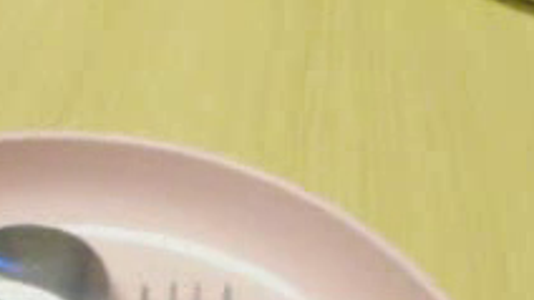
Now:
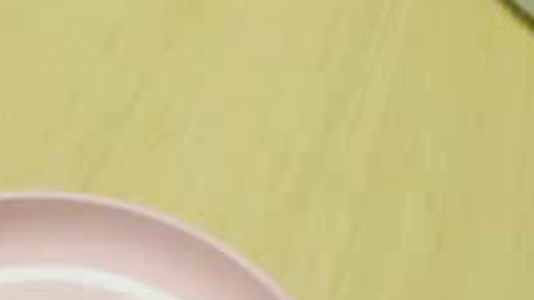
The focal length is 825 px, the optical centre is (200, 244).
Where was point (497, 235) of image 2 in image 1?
[510, 160]
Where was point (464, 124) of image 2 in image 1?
[438, 67]
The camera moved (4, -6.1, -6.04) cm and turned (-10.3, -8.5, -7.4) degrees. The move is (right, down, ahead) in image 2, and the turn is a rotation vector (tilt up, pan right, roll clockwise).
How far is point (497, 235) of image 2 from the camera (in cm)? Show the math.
Match in image 1: (510, 160)
Lens distortion: too large to triangulate
Estimated depth ≈ 31.1 cm
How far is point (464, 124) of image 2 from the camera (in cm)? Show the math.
Match in image 1: (438, 67)
Lens distortion: too large to triangulate
Estimated depth ≈ 34.3 cm
